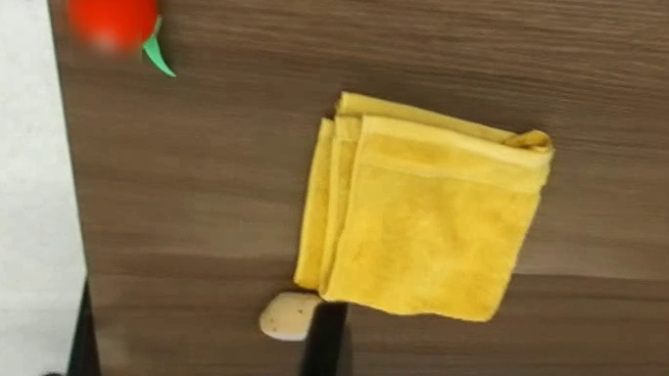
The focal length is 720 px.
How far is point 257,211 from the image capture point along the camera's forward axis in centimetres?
59.0

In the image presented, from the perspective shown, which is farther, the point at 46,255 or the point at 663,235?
the point at 46,255

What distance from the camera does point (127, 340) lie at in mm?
657

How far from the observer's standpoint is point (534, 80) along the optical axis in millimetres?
524

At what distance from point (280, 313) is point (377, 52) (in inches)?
9.63

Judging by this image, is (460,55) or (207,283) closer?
(460,55)

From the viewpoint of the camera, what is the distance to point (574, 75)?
0.521m

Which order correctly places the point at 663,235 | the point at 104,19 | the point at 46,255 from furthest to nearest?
the point at 46,255
the point at 663,235
the point at 104,19

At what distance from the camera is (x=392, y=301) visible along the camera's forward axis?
60.9 cm

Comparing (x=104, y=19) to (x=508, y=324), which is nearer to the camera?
(x=104, y=19)

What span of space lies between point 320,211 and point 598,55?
0.246 m

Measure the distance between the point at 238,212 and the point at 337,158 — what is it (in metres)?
0.101

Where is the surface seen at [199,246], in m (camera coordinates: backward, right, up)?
(-0.609, -0.108, -0.048)

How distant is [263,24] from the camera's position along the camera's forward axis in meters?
0.521

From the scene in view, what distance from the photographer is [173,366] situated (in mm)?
667

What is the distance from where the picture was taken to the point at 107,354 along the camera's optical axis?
0.665m

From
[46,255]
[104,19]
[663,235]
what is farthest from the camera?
[46,255]

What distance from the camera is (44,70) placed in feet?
4.019

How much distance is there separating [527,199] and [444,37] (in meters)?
0.142

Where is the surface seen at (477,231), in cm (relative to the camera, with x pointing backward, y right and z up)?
(-56.6, 11.4, -3.5)

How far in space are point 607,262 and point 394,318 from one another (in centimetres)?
19.4

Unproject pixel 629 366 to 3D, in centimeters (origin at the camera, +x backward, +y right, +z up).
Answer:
(-64.5, 28.0, -17.0)

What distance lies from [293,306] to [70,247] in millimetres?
880
